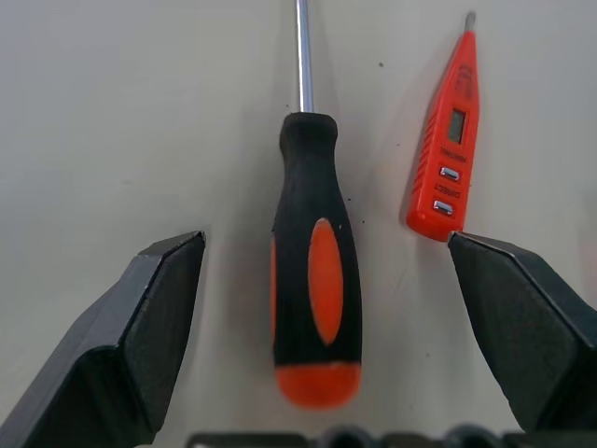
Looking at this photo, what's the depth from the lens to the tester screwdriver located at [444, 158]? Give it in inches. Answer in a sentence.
The distance between the lens and the tester screwdriver located at [444, 158] is 4.6 inches.
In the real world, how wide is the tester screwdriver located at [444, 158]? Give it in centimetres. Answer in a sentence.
The true width of the tester screwdriver located at [444, 158] is 1.7 centimetres.
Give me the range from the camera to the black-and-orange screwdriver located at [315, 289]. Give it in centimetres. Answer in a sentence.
The black-and-orange screwdriver located at [315, 289] is at a depth of 8.6 centimetres.
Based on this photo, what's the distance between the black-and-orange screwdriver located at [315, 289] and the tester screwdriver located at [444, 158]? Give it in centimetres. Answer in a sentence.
Going straight from the black-and-orange screwdriver located at [315, 289] to the tester screwdriver located at [444, 158] covers 6.4 centimetres.
